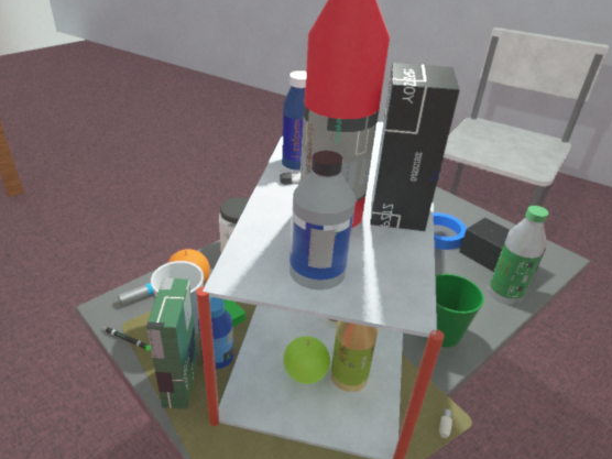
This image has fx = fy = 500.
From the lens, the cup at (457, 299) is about 85.4 centimeters away.
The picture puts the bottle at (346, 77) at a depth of 53.2 centimeters.
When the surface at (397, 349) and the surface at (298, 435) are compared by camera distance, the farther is the surface at (397, 349).
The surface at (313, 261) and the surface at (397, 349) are 35.0 centimeters apart.
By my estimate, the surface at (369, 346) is 69.1 centimeters from the camera.
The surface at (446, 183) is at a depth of 276.8 centimeters.
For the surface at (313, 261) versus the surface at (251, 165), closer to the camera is the surface at (313, 261).
